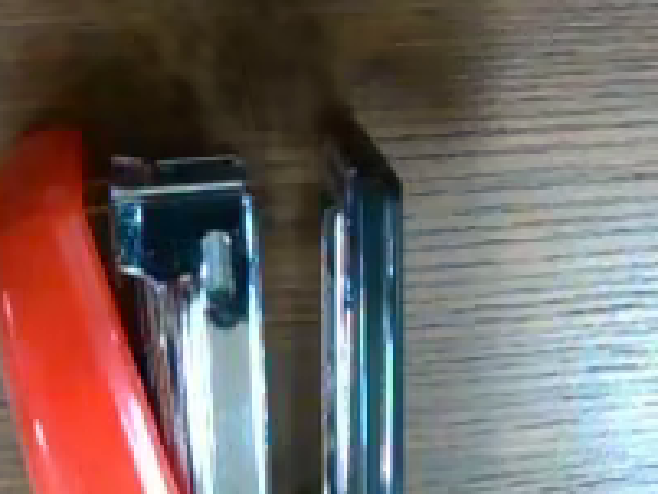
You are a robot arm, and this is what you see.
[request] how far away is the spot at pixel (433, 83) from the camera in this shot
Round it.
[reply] The spot at pixel (433, 83) lies at roughly 12 centimeters from the camera.
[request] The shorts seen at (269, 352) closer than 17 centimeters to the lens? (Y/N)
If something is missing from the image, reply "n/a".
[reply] n/a
